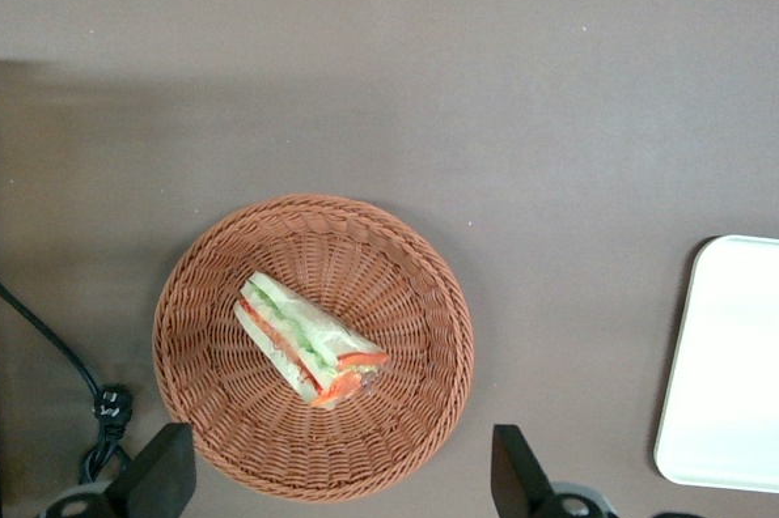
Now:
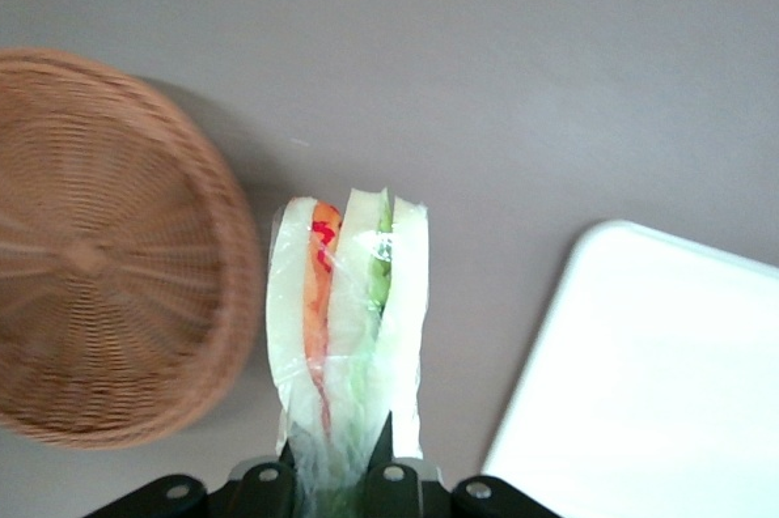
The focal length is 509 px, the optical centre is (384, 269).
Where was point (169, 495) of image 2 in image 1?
on the gripper
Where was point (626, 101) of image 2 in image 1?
[709, 149]
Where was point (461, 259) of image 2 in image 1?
[609, 288]
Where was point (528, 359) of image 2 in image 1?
[674, 355]
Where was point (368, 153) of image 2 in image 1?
[526, 223]
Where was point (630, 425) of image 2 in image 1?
[766, 393]
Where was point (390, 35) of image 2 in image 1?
[530, 136]
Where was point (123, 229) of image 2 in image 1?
[349, 316]
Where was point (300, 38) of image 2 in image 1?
[465, 150]
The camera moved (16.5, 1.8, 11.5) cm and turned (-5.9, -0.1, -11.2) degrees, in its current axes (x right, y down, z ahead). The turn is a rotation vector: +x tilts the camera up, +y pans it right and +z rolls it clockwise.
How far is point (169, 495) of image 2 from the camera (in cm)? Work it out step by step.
Match in image 1: it moves with the camera, so can't triangulate
Depth by eye ≈ 10.6 cm
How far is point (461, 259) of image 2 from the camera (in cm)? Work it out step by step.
Match in image 1: (609, 288)
Lens distortion: small
With the camera's turn undone = (609, 288) rotated by (5.9, 0.1, 11.2) degrees = (607, 279)
Disparity in x = 607 - 461 = 146 px
Pixels from centre = 607 - 384 = 223 px
Depth = (focal length · move right - pixels from centre · move ahead) / disparity = (509 · 16.5 - 223 · 11.5) / 146 = (8398.5 - 2564.5) / 146 = 5834 / 146 = 40.0 cm
